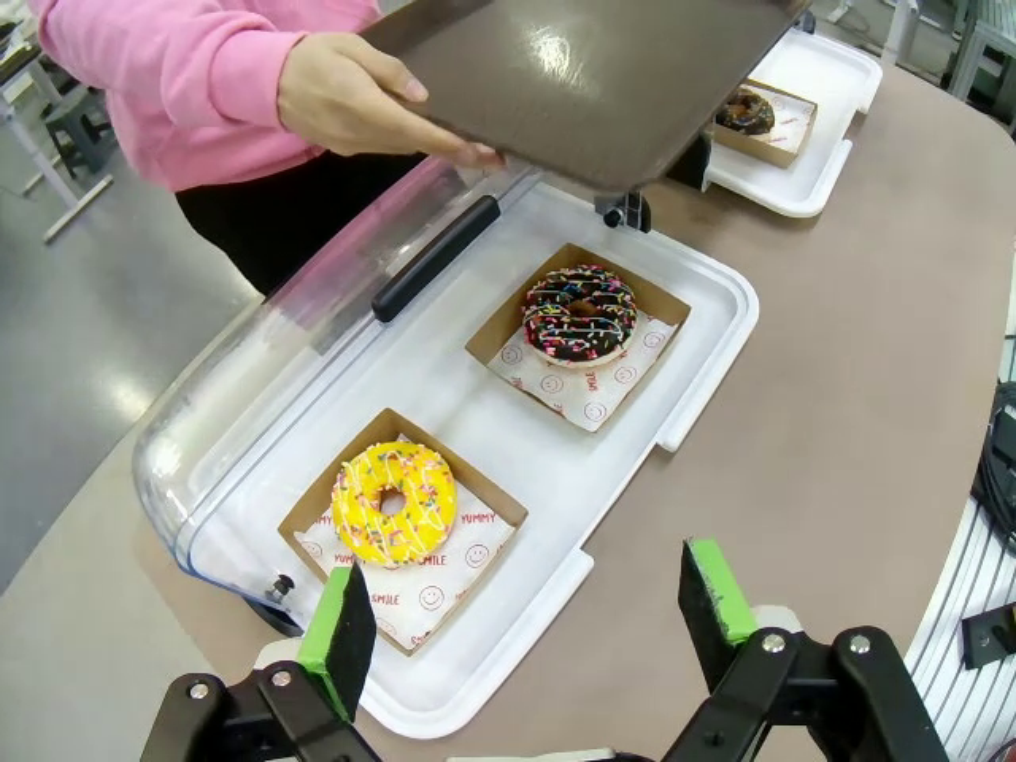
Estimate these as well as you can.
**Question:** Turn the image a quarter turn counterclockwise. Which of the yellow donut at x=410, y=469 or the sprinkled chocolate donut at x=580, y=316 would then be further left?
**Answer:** the sprinkled chocolate donut

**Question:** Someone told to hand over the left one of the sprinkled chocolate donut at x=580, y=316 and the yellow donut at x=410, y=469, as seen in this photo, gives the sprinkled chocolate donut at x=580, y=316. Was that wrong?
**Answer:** yes

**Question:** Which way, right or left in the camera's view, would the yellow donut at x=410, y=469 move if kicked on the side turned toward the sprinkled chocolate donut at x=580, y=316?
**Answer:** left

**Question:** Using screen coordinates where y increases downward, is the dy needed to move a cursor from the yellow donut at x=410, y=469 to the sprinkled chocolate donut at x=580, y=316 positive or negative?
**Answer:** negative

